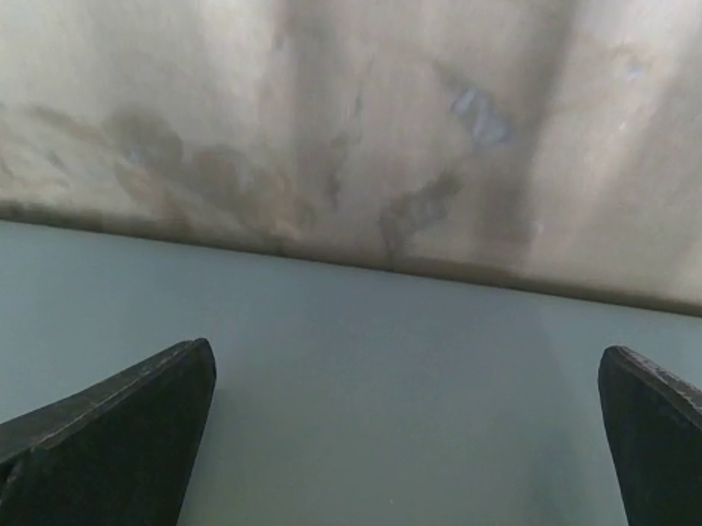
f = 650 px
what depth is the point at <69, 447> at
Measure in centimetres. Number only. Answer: 9.6
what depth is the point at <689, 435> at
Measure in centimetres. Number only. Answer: 9.1
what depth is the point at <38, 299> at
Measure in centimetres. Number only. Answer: 17.8
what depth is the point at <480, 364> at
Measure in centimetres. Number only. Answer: 16.8
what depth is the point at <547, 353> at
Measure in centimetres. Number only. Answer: 17.1
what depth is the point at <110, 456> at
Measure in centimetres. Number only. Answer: 10.7
